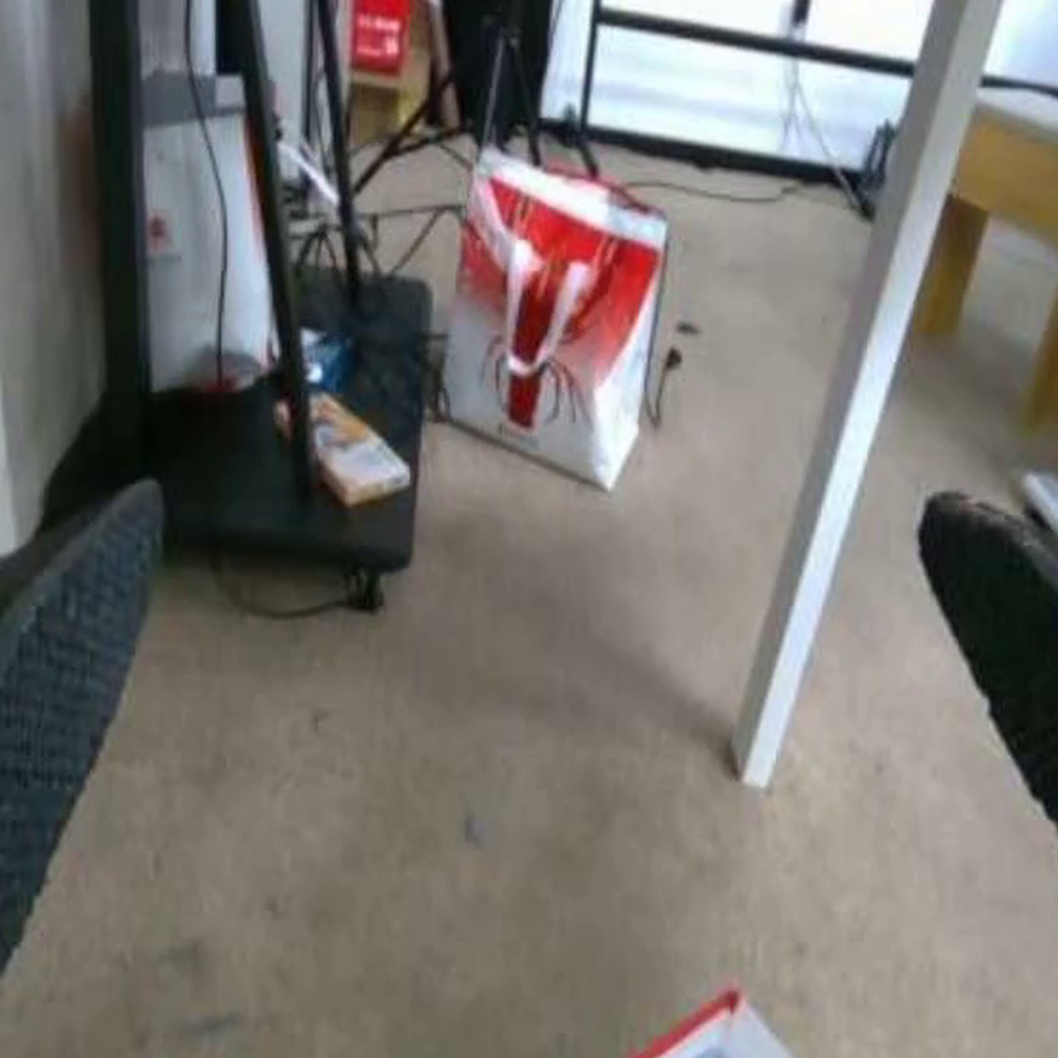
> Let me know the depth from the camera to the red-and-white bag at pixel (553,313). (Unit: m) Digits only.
1.287
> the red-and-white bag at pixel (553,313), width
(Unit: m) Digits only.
0.286
